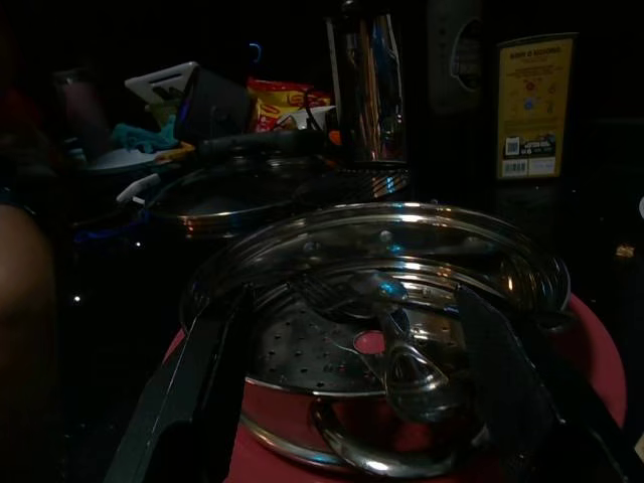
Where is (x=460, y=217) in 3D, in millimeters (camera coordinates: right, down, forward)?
(76, -7, 224)

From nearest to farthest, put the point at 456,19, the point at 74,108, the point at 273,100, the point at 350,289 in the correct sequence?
the point at 350,289 < the point at 456,19 < the point at 273,100 < the point at 74,108

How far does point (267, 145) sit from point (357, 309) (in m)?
0.40

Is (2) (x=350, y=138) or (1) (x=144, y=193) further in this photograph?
(1) (x=144, y=193)

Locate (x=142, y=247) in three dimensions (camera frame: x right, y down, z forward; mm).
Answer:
(-183, 17, 420)

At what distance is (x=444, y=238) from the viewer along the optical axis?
8.97 inches

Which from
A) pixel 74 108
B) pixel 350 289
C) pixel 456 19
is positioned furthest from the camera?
pixel 74 108

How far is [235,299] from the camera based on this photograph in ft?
0.31

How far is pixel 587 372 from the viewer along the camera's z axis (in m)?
0.16

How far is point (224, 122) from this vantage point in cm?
72.8

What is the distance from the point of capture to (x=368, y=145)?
0.44 m

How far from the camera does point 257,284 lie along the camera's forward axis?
0.23 m

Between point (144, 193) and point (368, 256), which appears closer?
point (368, 256)

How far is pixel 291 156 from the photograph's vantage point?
0.57m

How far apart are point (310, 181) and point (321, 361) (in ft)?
0.93

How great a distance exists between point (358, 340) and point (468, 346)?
0.344ft

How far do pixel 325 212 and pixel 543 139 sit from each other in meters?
0.30

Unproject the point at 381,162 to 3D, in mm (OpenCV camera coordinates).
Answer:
(63, -71, 432)

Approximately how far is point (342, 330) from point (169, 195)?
42.5 centimetres

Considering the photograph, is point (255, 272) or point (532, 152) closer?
point (255, 272)

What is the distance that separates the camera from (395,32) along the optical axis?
37.3 centimetres

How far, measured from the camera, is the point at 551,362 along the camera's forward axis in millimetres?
74

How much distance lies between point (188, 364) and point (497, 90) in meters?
0.45
